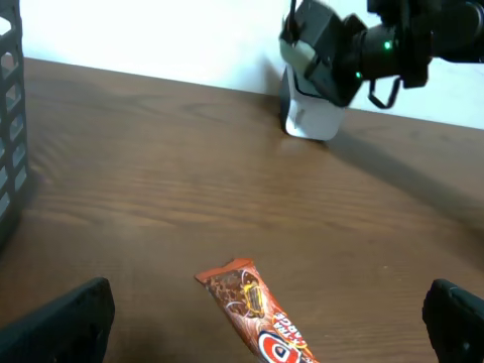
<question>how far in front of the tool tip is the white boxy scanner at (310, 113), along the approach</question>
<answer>roughly 0.420 meters</answer>
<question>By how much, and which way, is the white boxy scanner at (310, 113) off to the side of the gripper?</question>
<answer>right: 0.066 meters</answer>
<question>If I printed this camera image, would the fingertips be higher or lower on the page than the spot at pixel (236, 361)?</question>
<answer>higher</answer>
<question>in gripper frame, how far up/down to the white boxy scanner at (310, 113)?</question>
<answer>down: 0.052 meters</answer>
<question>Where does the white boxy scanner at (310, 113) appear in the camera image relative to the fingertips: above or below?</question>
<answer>above</answer>
